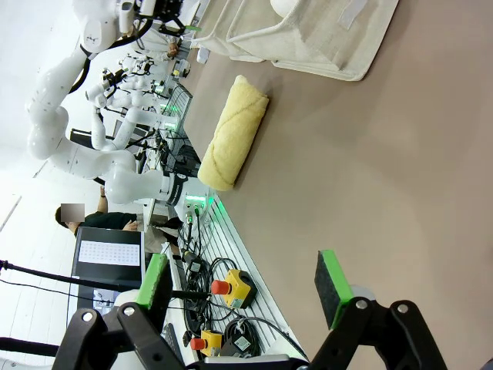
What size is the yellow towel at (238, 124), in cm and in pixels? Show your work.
True span ≈ 21.8 cm
Endpoints: (213, 188), (254, 85)
Apparent span = √((254 − 213)² + (188 − 85)²) = 111 px
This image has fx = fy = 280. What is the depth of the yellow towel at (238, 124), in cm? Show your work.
Depth = focal length × true span ÷ apparent span = 280 × 21.8 ÷ 111 = 55.0 cm
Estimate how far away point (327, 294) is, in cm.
11.4
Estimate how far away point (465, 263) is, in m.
0.175
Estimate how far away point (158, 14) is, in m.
0.542
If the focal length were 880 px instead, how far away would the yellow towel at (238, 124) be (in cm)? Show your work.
Depth = focal length × true span ÷ apparent span = 880 × 21.8 ÷ 111 = 172.8 cm
